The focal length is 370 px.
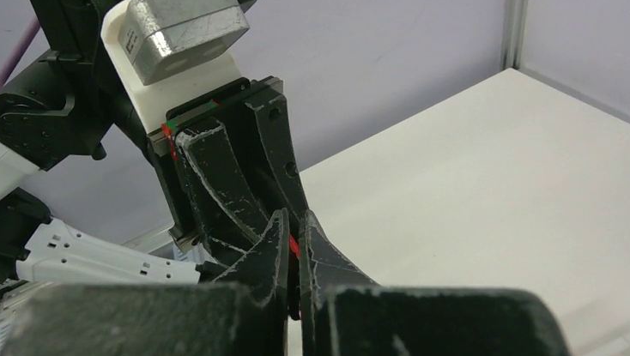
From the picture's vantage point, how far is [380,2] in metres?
0.673

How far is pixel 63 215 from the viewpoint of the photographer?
0.683 meters

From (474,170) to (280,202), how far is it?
21.91 inches

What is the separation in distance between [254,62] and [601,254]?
23.56 inches

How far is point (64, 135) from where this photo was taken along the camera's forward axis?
0.239 meters

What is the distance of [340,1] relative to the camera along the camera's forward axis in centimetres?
64.3

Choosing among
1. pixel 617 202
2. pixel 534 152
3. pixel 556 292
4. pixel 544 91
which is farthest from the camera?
pixel 544 91

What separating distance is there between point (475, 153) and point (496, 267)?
23.5cm

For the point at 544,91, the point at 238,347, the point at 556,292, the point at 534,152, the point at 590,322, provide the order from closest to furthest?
the point at 238,347
the point at 590,322
the point at 556,292
the point at 534,152
the point at 544,91

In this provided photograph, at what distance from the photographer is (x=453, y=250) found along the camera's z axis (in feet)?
1.887

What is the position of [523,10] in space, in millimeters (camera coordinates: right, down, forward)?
(429, -345, 774)

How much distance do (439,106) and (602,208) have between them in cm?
35.6

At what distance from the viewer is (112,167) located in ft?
2.172

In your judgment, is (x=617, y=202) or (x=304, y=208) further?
(x=617, y=202)

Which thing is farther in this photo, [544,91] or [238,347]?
[544,91]

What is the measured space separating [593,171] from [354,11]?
18.73 inches

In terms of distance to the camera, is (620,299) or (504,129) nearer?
(620,299)

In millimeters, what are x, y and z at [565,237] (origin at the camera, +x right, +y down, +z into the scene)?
(359, 85, 545)

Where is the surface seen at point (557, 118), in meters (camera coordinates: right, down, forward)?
(0.451, -0.111, 0.705)

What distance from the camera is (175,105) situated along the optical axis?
0.580 ft

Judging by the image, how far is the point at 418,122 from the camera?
796 millimetres

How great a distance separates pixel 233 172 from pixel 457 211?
0.522 m

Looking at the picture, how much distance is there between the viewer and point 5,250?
373 mm
